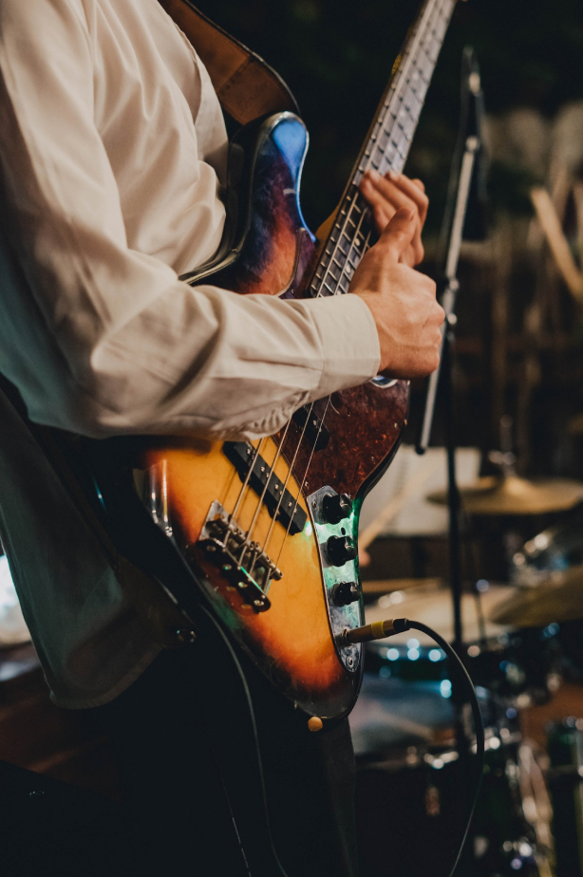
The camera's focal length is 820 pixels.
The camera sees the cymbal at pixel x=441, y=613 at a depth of 166 centimetres.
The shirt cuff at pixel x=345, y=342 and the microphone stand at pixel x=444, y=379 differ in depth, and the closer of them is the shirt cuff.
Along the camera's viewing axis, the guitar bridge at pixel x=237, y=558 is 62 centimetres out.
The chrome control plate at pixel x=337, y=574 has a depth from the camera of 72 centimetres.
